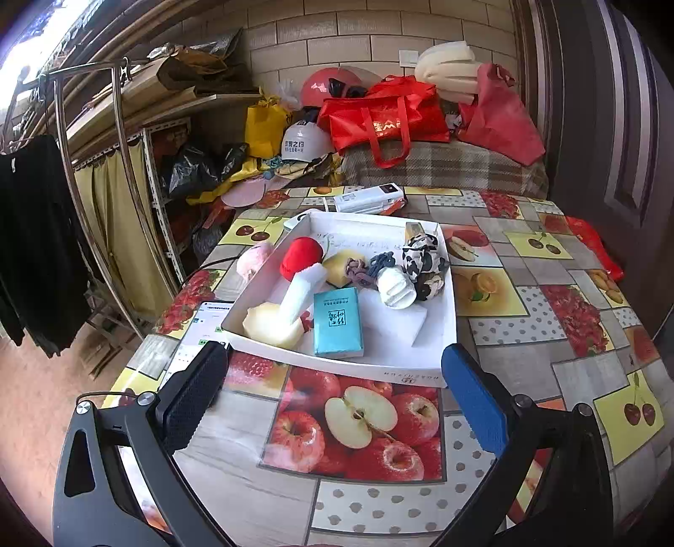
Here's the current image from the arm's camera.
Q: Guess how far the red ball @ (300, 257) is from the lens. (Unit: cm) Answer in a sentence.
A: The range from the camera to the red ball @ (300, 257) is 34.0 cm.
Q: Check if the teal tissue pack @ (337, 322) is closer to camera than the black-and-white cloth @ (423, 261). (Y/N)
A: Y
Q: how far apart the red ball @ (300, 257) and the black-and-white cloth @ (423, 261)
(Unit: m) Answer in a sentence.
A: Between the red ball @ (300, 257) and the black-and-white cloth @ (423, 261), the distance is 0.160 m.
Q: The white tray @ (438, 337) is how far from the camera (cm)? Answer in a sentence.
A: The z-distance from the camera to the white tray @ (438, 337) is 28.0 cm.
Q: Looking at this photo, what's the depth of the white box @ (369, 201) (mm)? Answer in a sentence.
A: The white box @ (369, 201) lies at roughly 527 mm from the camera.
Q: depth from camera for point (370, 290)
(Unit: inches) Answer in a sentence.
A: Seen from the camera, point (370, 290) lies at a depth of 12.8 in.
